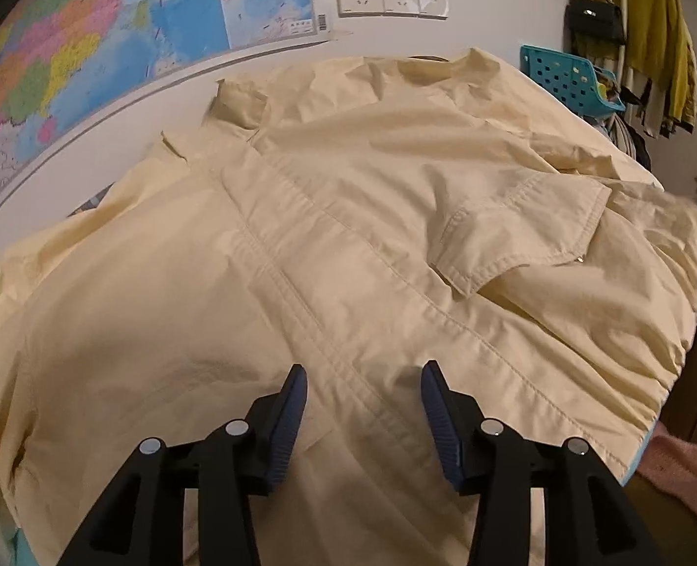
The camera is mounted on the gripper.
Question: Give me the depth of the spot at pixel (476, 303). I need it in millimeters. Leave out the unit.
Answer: 150

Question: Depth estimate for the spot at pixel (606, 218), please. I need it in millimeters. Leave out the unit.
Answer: 149

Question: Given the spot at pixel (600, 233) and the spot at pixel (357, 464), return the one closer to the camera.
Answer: spot at pixel (357, 464)

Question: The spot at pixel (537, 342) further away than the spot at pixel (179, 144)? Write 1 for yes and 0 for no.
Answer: 0

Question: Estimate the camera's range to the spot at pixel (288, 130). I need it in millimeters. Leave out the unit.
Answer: 294

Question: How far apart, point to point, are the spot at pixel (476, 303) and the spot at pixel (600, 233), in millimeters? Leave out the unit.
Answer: 110

